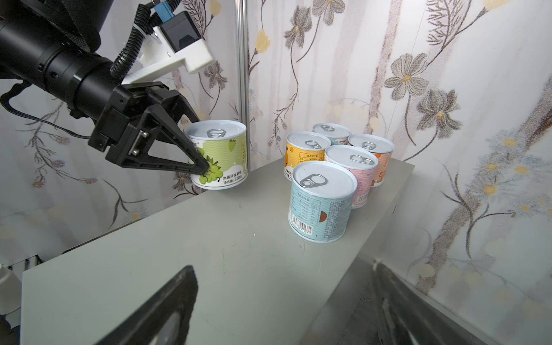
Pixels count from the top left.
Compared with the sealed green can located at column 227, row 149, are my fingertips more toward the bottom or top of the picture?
The fingertips are closer to the bottom edge than the sealed green can located at column 227, row 149.
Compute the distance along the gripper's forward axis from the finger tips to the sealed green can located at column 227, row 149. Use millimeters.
150 mm more.
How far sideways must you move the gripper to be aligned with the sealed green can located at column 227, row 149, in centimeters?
6.2 cm left or so.
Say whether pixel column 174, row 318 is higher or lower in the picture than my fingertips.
Pixel column 174, row 318 is lower in the picture.
